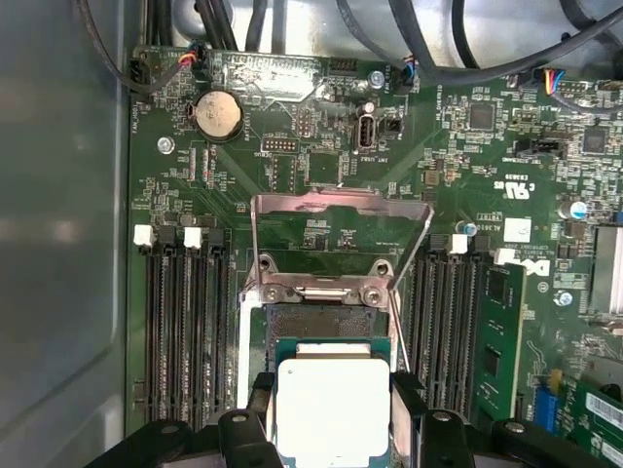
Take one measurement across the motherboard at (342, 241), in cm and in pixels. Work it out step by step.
Physical size ≈ 22.0 cm
Edge pixels: (130, 241), (595, 241)
Size in pixels = 595 − 130 = 465 px
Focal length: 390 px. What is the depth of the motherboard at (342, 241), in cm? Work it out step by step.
Distance from the camera = focal length × physical size ÷ size in pixels = 390 × 22.0 ÷ 465 = 18.5 cm
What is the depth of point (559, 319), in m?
0.193
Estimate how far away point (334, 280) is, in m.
0.180
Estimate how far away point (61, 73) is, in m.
0.124
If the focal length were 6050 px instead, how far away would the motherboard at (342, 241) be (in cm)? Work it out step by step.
Distance from the camera = focal length × physical size ÷ size in pixels = 6050 × 22.0 ÷ 465 = 286.2 cm
